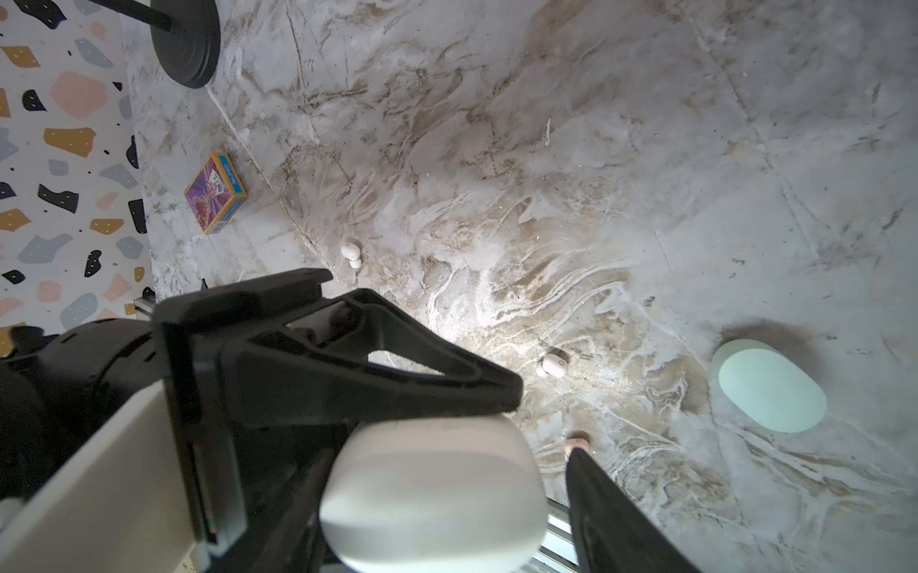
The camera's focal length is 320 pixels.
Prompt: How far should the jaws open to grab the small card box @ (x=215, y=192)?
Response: 6.9 cm

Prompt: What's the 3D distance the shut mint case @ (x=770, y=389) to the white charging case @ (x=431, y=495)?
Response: 24.4 cm

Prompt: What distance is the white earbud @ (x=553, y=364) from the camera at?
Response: 27.3 cm

